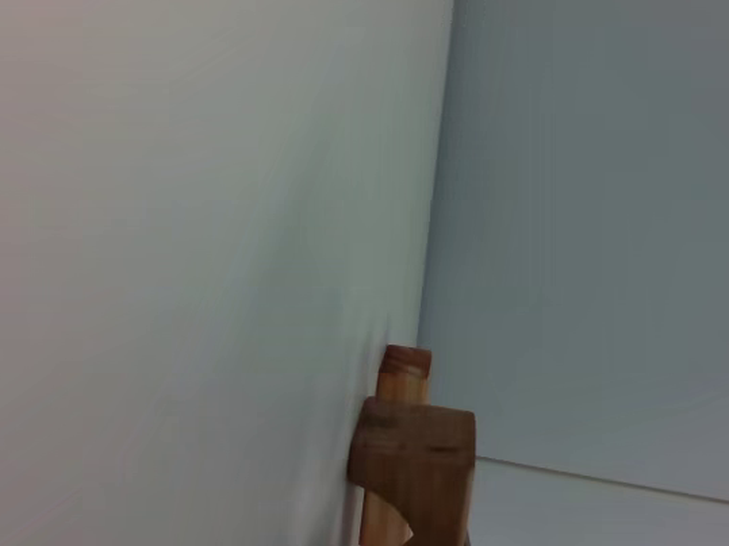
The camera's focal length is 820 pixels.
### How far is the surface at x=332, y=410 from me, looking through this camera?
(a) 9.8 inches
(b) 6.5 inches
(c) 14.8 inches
(b) 6.5 inches

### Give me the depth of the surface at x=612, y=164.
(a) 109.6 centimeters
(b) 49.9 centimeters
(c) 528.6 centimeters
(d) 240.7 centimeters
(b) 49.9 centimeters

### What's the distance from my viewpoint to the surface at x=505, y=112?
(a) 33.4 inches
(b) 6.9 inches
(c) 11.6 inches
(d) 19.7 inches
(d) 19.7 inches

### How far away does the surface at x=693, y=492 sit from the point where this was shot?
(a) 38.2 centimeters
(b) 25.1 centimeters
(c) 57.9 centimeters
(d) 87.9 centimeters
(c) 57.9 centimeters

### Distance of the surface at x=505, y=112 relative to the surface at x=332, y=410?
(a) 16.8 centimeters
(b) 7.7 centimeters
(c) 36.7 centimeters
(c) 36.7 centimeters

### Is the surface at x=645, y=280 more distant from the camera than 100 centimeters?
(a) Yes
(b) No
(b) No

